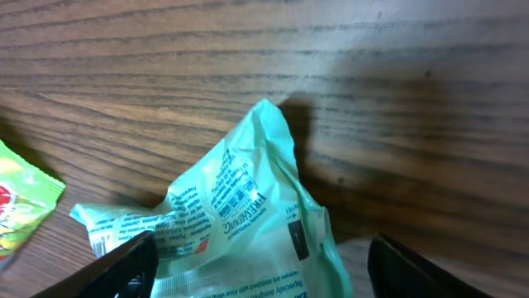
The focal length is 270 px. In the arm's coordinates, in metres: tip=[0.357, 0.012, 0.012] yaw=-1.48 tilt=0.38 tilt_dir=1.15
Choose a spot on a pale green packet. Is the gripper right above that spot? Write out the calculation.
Pale green packet: at (240, 224)
Spot straight below the gripper: (261, 246)
Offset right in the picture: about -0.003 m
Offset up in the picture: about 0.014 m
Picture right, in the arm's axes = (cos(yaw), sin(yaw)) = (cos(-1.48), sin(-1.48)) = (0.091, -0.996)
Picture up, in the arm's axes = (-sin(yaw), cos(yaw)) = (0.996, 0.091)
Move = offset right * picture right + offset up * picture up = -0.003 * (0.091, -0.996) + 0.014 * (0.996, 0.091) = (0.014, 0.004) m
Goal = tip + move = (0.357, 0.012) + (0.014, 0.004) = (0.371, 0.016) m
Distance to move = sqrt(0.014^2 + 0.004^2) = 0.015 m
Lined up (within 0.02 m)? 0.015 < 0.02, so yes
